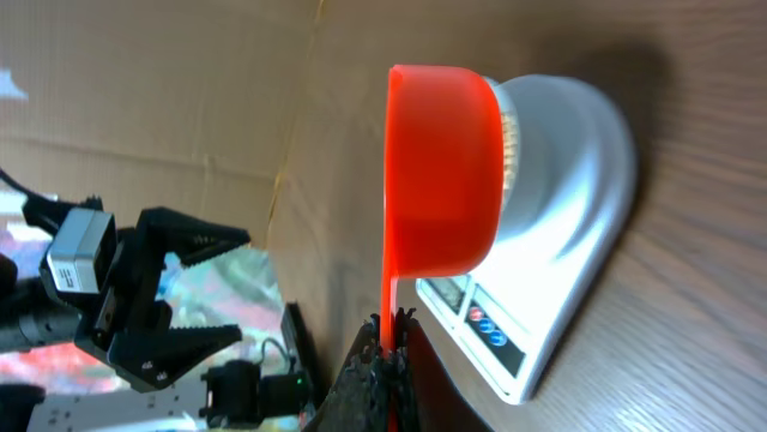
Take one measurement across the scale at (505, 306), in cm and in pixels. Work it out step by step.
True size ≈ 22.0 cm
Edges: (477, 368), (582, 83)
Size in the image = √((582 - 477)² + (368 - 83)²) = 304 px
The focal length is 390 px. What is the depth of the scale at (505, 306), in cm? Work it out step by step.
Depth = focal length × true size / size in the image = 390 × 22.0 / 304 = 28.2 cm
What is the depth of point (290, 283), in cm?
83.1
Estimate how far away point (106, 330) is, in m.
0.27
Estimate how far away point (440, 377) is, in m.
0.07
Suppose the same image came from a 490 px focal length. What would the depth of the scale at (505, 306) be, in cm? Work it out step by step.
Depth = focal length × true size / size in the image = 490 × 22.0 / 304 = 35.5 cm
